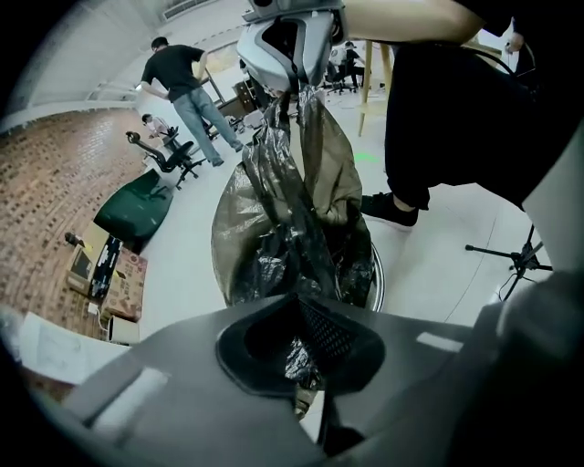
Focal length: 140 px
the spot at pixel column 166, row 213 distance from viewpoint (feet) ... 4.6
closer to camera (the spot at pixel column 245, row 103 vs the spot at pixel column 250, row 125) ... spot at pixel column 250, row 125
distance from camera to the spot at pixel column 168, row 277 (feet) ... 2.5
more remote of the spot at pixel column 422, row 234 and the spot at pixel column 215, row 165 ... spot at pixel column 215, row 165
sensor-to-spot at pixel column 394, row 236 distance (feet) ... 1.5
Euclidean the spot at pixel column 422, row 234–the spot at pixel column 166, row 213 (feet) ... 7.8
